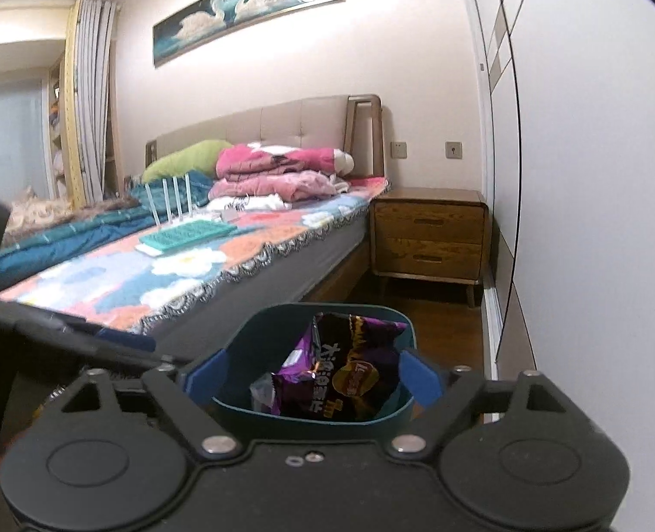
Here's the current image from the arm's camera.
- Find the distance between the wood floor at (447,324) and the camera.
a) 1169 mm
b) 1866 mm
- a
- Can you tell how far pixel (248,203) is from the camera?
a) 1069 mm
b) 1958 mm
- a
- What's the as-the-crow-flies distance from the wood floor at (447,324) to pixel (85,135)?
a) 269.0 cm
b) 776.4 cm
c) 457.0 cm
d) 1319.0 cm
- a
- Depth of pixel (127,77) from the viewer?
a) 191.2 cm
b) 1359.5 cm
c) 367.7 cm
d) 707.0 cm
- a
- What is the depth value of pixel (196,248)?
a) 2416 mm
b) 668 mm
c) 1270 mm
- b
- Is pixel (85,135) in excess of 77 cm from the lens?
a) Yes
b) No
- a
